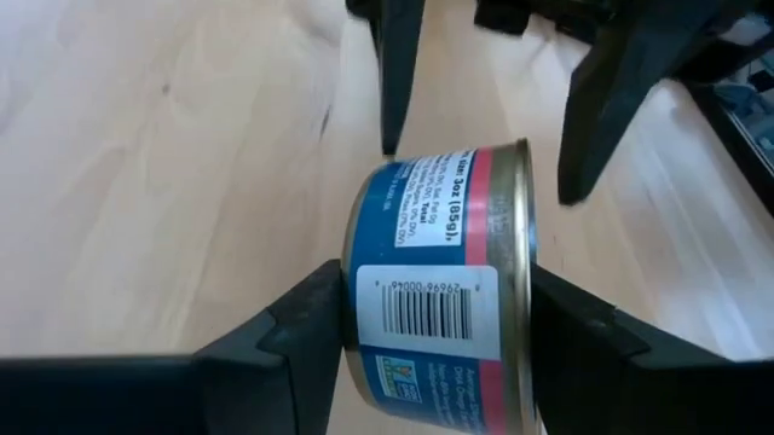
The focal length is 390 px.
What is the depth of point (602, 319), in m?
0.07
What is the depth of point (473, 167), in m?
0.09
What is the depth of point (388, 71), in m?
0.11
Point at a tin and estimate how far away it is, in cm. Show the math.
Position in the image: (439, 245)
Opposite edges: (348, 290), (529, 286)
Size in the image = sqrt((529 - 348)^2 + (290 - 286)^2) = 181 px
Actual size: about 4.0 cm
Distance from the camera = focal length * actual size / size in the image = 390 * 4.0 / 181 = 8.6 cm
